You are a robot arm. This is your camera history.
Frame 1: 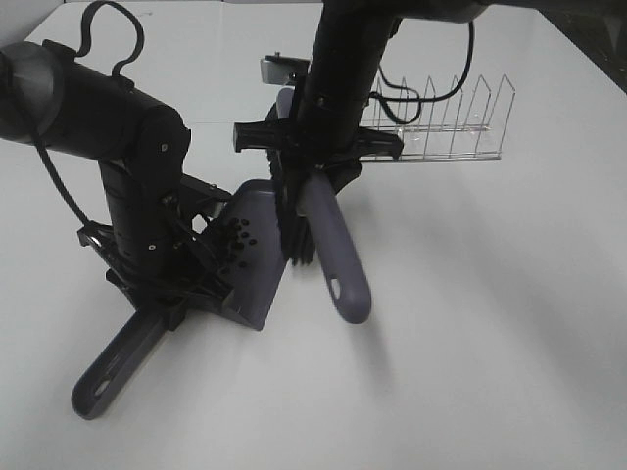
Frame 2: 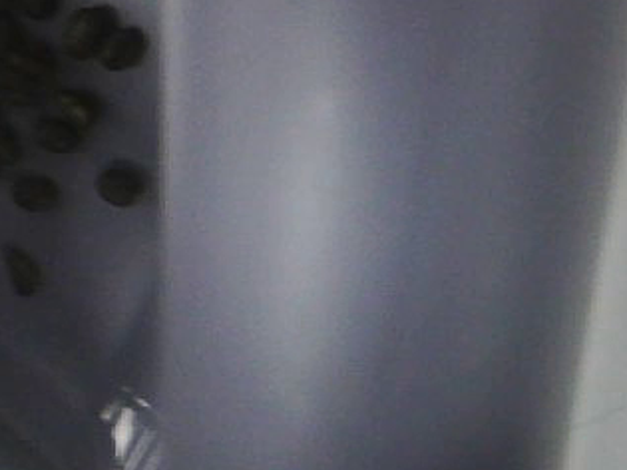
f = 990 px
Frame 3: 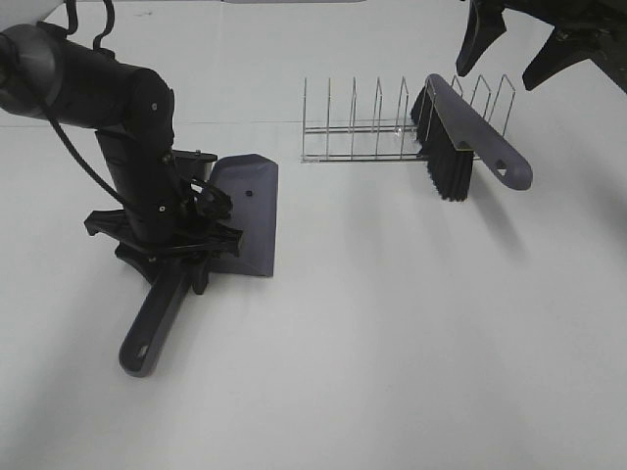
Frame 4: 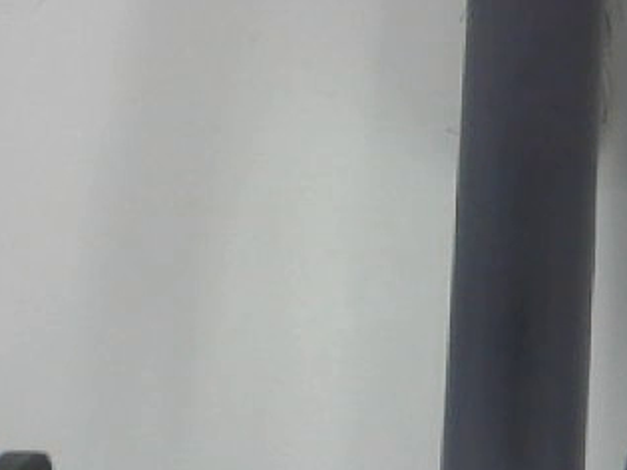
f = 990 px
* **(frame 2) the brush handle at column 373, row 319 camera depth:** 7cm.
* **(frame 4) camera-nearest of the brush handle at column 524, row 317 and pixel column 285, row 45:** The brush handle at column 524, row 317.
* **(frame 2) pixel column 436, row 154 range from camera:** 7cm.
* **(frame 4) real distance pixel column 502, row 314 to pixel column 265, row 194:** 16cm.
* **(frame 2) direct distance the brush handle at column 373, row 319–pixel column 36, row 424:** 18cm.
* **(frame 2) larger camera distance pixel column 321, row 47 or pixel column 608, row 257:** Pixel column 608, row 257.
